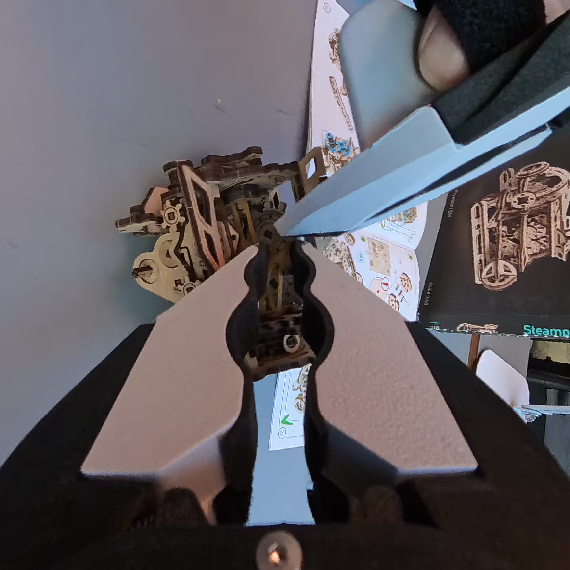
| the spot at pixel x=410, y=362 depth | 0.08 m. |
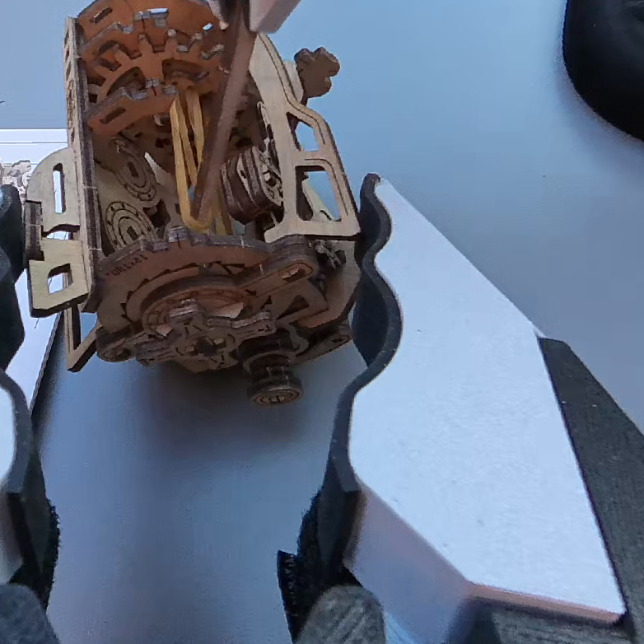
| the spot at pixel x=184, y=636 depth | 0.16 m. |
